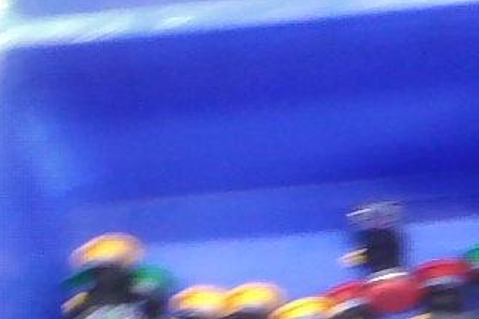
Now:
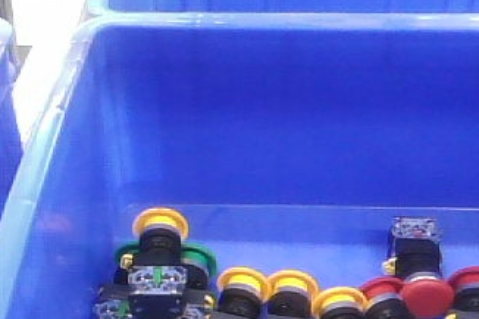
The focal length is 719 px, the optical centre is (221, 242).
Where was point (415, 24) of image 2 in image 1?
[355, 4]
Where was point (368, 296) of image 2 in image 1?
[330, 303]
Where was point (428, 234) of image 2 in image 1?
[385, 222]
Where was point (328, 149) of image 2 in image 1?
[277, 137]
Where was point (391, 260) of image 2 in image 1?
[352, 253]
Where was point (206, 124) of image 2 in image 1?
[142, 128]
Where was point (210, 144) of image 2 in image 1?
[150, 146]
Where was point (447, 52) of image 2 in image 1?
[395, 31]
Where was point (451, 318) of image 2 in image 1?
out of view
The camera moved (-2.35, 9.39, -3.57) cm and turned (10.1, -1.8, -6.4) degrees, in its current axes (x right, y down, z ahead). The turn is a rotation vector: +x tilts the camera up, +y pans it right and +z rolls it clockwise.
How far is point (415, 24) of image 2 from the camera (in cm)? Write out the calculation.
Match in image 1: (355, 4)
Lens distortion: small
With the camera's turn undone = (355, 4) rotated by (-10.1, 1.8, 6.4) degrees = (391, 154)
Shift in y = 154 - 24 = 130 px
Pixels from centre = 154 - 242 = -88 px
Depth = (focal length * move down - pixels from centre * move ahead) / shift = (719 * 9.39 - (-88) * (-3.57)) / 130 = (6751.41 - 314.16) / 130 = 6437.25 / 130 = 49.5 cm
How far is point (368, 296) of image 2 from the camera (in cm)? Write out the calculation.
Match in image 1: (330, 303)
Lens distortion: small
With the camera's turn undone = (330, 303) rotated by (-10.1, 1.8, 6.4) degrees = (342, 448)
Shift in y = 448 - 296 = 152 px
Pixels from centre = 448 - 242 = 206 px
Depth = (focal length * move down - pixels from centre * move ahead) / shift = (719 * 9.39 - 206 * (-3.57)) / 152 = (6751.41 - (-735.42)) / 152 = 7486.83 / 152 = 49.3 cm
